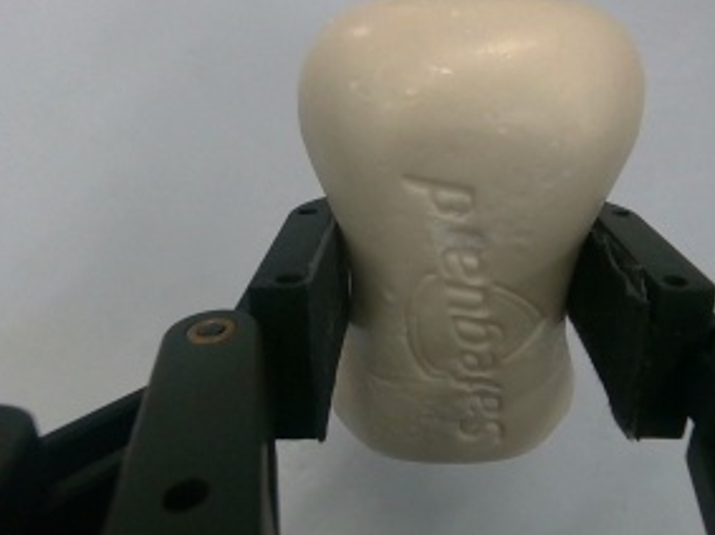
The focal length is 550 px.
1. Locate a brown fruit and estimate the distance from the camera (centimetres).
can't see any brown fruit
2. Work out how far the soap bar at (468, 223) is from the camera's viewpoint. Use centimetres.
about 8.4 cm
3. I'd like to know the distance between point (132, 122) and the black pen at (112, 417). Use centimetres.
black pen not found
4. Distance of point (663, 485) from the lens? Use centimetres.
about 17.3 cm
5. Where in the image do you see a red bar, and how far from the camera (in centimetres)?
can't see any red bar
